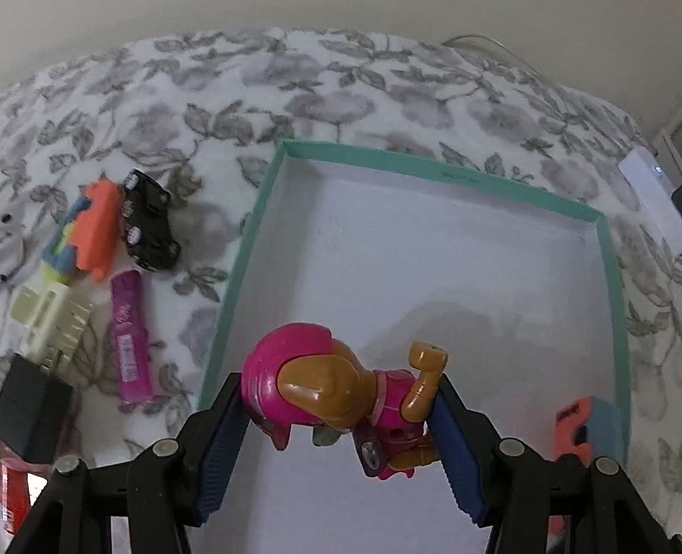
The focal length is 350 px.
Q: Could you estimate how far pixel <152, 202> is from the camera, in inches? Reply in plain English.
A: About 8 inches from the camera.
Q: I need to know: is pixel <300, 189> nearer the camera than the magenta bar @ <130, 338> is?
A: No
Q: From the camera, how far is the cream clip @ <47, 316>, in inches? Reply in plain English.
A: I'd say 6 inches.
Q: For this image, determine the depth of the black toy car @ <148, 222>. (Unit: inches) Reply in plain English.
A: 7 inches, roughly.
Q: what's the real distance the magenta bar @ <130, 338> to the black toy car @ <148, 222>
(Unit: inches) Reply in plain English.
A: I get 3 inches.
